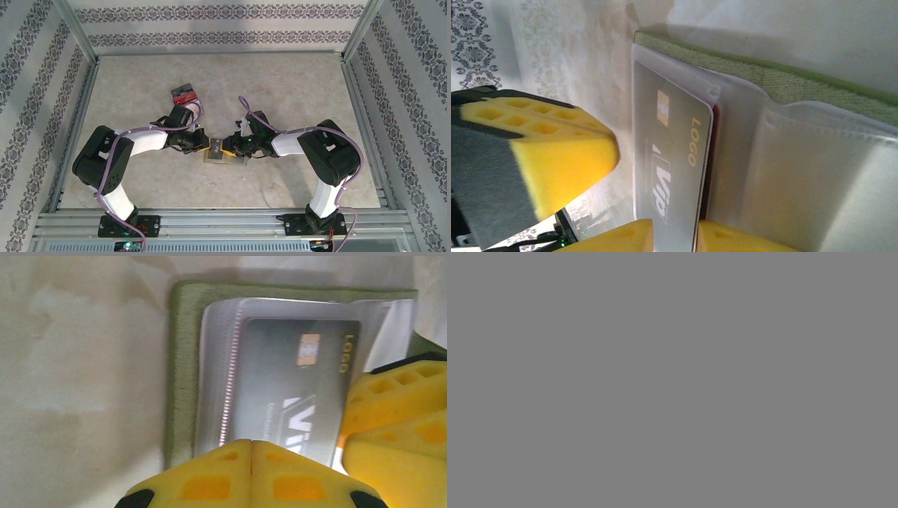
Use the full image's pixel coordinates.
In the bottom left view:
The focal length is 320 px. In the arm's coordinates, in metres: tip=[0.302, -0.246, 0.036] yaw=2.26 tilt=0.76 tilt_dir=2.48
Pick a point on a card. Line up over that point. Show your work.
Card: at (294, 379)
Going straight down, the gripper lands at: (233, 444)
Offset right in the image ≈ 0.023 m
Offset up in the image ≈ 0.017 m
Image right, in the arm's axes = (cos(yaw), sin(yaw)) = (cos(2.26), sin(2.26)) = (-0.636, 0.772)
Image up, in the arm's axes = (-sin(yaw), cos(yaw)) = (-0.772, -0.636)
Move = offset right × image right + offset up × image up = 0.023 × (-0.636, 0.772) + 0.017 × (-0.772, -0.636) = (-0.028, 0.007) m
Goal = tip + move = (0.302, -0.246) + (-0.028, 0.007) = (0.274, -0.239) m
Length of the move = √((-0.028)² + 0.007²) = 0.029 m
Lined up to begin with (within 0.02 m)? 0.029 ≥ 0.02, so no
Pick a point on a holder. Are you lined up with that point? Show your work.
Holder: at (183, 387)
Going straight down, the gripper lands at: (233, 444)
Offset right in the image ≈ -0.010 m
Offset up in the image ≈ 0.018 m
Image right, in the arm's axes = (cos(yaw), sin(yaw)) = (cos(2.26), sin(2.26)) = (-0.636, 0.772)
Image up, in the arm's axes = (-sin(yaw), cos(yaw)) = (-0.772, -0.636)
Move = offset right × image right + offset up × image up = -0.010 × (-0.636, 0.772) + 0.018 × (-0.772, -0.636) = (-0.008, -0.019) m
Goal = tip + move = (0.302, -0.246) + (-0.008, -0.019) = (0.294, -0.265) m
Length of the move = √((-0.008)² + (-0.019)²) = 0.021 m
Lined up (within 0.02 m)? 0.021 ≥ 0.02, so no
